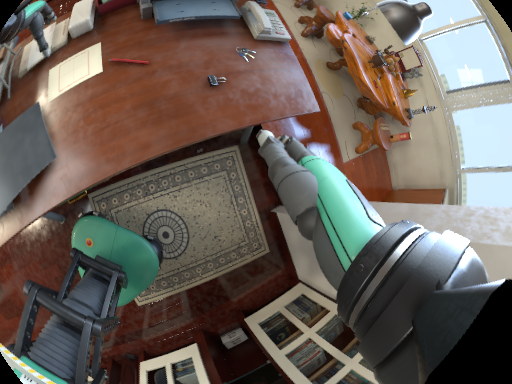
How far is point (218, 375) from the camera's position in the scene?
66.8 centimetres

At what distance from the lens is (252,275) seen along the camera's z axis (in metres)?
1.311

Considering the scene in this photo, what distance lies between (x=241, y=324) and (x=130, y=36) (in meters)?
1.893

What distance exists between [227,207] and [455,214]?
1.265 m

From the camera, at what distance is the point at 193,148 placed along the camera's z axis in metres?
1.125

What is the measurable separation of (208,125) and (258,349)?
1.593 metres

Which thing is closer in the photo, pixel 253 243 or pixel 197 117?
pixel 197 117

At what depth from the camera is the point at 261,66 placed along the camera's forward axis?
0.510 meters

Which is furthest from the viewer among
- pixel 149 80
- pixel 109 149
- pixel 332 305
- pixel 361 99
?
pixel 361 99

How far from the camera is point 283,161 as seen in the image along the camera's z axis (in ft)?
0.400

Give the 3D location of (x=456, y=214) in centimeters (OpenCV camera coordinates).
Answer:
(75.4, 8.5, 37.8)

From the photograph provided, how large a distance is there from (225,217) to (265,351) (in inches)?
36.63

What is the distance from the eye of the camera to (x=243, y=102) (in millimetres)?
484

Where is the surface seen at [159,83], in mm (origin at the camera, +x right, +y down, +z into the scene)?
(-258, -291, 379)

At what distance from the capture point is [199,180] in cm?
114.0

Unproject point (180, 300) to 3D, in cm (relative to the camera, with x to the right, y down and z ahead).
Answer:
(-54.2, 77.9, 106.8)

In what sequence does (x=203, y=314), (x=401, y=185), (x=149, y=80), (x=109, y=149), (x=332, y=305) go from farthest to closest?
(x=401, y=185)
(x=203, y=314)
(x=332, y=305)
(x=149, y=80)
(x=109, y=149)

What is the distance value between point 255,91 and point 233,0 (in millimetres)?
430

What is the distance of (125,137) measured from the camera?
0.351 meters

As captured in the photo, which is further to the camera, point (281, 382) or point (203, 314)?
point (203, 314)

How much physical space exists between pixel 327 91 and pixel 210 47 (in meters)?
1.413

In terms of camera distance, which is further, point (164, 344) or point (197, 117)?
point (164, 344)

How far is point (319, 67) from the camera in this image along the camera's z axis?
1437 mm
